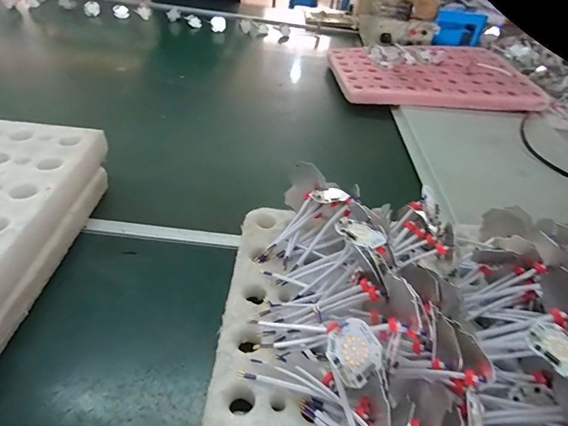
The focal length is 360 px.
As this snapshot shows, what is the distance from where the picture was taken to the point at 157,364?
387 mm

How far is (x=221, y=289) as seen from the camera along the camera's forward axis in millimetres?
451

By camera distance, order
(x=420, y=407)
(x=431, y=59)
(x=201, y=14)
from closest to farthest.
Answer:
(x=420, y=407)
(x=431, y=59)
(x=201, y=14)

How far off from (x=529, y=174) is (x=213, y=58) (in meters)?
1.097

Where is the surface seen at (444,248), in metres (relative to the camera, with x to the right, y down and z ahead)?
(0.172, 0.038, 0.384)

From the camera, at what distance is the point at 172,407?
14.23 inches

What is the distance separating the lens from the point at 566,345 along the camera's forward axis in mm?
303

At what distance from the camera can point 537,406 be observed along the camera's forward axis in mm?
334

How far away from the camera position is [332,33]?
1496 mm

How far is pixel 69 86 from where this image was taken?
1.371 meters

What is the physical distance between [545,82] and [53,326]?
1389 mm

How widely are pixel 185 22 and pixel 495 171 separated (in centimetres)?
119.9

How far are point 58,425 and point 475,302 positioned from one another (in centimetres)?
45.0

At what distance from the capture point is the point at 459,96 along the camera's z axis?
3.081 feet

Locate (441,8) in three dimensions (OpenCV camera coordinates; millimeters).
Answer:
(569, -737, 1292)

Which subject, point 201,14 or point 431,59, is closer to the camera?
point 431,59

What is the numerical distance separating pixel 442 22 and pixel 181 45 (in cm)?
96.0

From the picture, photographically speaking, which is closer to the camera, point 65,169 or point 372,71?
point 65,169

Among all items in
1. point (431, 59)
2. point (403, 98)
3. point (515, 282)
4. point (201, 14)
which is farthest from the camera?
point (201, 14)

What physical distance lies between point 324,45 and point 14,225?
140.4cm

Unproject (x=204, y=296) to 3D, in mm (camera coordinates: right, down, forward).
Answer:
(-99, 103, 444)

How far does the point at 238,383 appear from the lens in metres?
0.346

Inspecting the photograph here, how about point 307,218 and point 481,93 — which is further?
point 481,93
